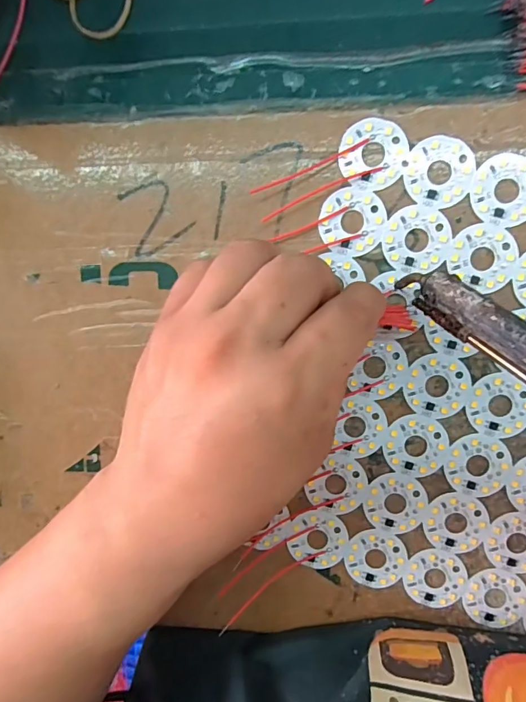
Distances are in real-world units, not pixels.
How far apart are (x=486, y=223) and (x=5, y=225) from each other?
0.770ft

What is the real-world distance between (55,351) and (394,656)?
21.7cm

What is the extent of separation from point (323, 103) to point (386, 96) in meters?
0.029

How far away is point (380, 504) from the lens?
21.5 cm

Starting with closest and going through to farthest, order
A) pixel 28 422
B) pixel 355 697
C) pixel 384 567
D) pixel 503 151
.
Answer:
pixel 355 697, pixel 503 151, pixel 384 567, pixel 28 422

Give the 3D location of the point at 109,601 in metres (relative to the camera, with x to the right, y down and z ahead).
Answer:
(-0.055, 0.091, 0.160)

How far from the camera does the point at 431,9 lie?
0.201 metres

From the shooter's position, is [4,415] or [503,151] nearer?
[503,151]

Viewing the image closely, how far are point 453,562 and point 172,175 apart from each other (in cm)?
23.4

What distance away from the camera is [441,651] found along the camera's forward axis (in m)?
0.190

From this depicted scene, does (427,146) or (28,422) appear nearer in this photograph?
(427,146)

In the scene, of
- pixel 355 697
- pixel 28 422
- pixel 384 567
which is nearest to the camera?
pixel 355 697

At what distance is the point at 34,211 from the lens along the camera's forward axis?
0.762 ft

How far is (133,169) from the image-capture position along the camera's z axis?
221 mm

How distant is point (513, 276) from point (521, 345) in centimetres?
6.9

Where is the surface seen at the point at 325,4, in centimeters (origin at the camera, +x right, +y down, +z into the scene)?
(2.9, -15.5, 20.8)

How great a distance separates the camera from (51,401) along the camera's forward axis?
0.781 ft

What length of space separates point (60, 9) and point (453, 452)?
0.933 ft

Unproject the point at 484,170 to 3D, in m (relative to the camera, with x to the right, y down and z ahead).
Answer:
(0.099, -0.080, 0.199)

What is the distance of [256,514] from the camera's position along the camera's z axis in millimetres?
160

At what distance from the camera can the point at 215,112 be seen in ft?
0.713

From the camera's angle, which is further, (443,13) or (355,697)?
(443,13)

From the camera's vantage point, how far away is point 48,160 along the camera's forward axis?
0.227 metres
